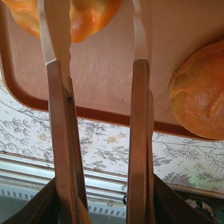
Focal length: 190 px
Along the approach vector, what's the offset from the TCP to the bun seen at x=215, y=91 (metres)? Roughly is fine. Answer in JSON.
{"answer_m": 0.07}
